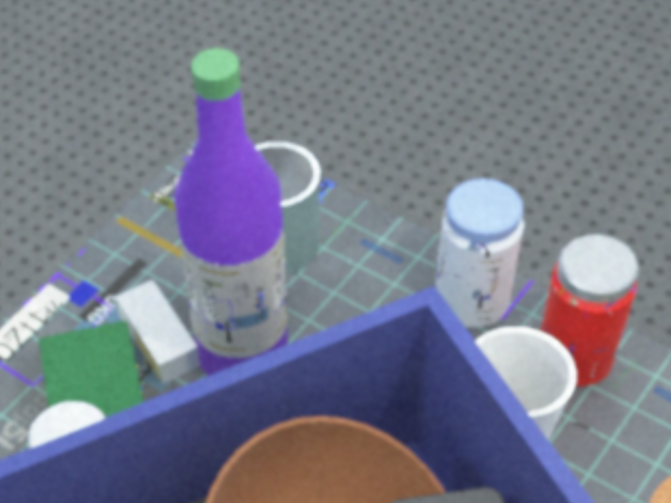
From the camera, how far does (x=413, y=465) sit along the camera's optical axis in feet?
2.629

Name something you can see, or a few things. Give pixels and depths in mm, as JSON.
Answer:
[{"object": "jar", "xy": [480, 251], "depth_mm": 961}]

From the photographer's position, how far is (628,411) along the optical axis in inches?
38.71

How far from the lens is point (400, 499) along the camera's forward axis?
0.793 m

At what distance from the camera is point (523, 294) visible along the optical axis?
3.480 ft

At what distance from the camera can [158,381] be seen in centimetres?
100.0

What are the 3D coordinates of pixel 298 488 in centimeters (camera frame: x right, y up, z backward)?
(-2.4, -15.5, -80.4)

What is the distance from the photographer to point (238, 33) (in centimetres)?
268.0

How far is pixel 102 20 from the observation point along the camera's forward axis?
2715 millimetres

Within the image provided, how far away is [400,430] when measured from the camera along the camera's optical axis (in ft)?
3.078
